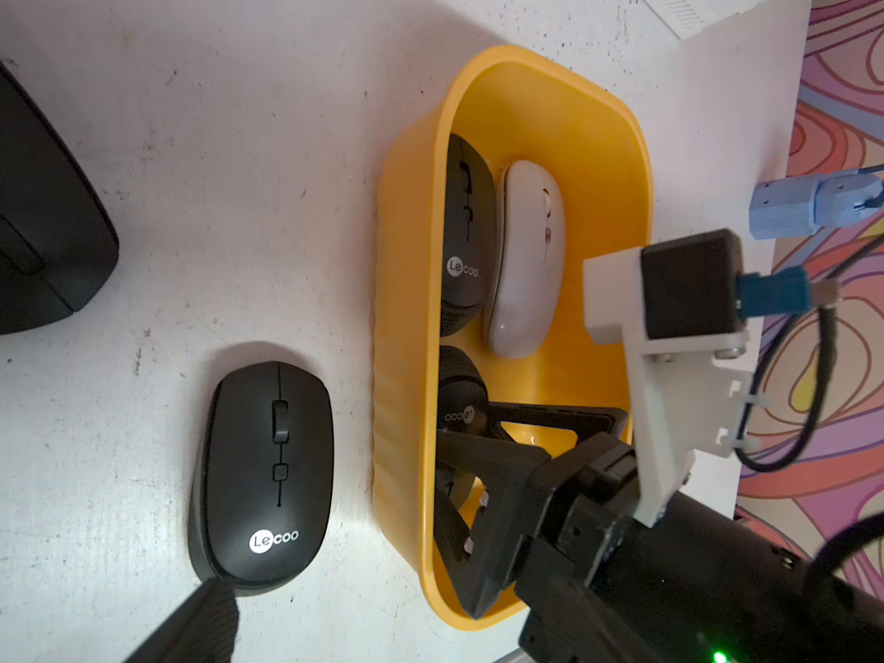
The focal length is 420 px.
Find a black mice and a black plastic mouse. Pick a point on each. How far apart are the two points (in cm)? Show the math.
Black mice: at (263, 476), depth ≈ 17.0 cm
Black plastic mouse: at (471, 209), depth ≈ 21.1 cm
Gap across the image ≈ 14.9 cm
Depth gap = 21.1 − 17.0 = 4.1 cm
Straight-line distance = √(gap across the image² + depth gap²) = √(14.9² + 4.1²) = 15.5 cm
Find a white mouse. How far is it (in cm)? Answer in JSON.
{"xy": [521, 305], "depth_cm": 24.8}
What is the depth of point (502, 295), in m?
0.241
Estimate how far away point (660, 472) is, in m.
0.146
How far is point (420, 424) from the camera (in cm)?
17.5
